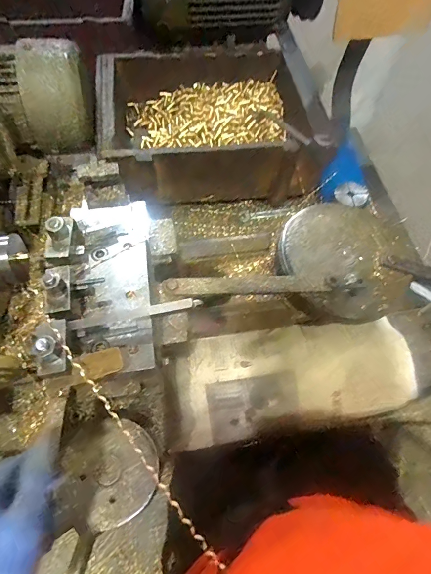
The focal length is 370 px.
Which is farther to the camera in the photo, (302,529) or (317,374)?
(317,374)

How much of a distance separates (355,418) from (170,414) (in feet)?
0.931

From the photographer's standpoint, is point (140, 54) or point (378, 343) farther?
point (140, 54)

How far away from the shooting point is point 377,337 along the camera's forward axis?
0.564 meters

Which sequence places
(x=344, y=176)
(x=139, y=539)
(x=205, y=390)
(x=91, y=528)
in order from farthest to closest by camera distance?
(x=139, y=539)
(x=344, y=176)
(x=205, y=390)
(x=91, y=528)

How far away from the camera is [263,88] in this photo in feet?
2.632

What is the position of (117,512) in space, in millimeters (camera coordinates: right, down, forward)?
(-93, 215, 348)

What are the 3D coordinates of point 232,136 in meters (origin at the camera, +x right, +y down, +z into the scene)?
(0.034, -0.302, 0.734)

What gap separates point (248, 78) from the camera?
808mm

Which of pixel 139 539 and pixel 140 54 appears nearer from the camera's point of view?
pixel 140 54

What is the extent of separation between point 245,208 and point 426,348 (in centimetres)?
42.2

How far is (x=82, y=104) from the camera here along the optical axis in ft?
1.984

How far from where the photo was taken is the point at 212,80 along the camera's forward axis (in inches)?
32.18

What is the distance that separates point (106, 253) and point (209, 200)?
13.61 inches

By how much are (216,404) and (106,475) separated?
0.210m

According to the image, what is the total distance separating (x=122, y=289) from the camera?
16.79 inches

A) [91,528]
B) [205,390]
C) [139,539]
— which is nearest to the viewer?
[91,528]

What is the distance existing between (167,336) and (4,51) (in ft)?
1.671

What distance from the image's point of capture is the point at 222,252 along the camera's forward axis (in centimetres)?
55.2

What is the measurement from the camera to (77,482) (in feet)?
1.169

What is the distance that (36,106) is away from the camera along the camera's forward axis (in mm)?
576

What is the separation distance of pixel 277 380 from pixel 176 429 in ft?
0.558

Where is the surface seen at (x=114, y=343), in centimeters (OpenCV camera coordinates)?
(-10.9, 6.1, 39.6)
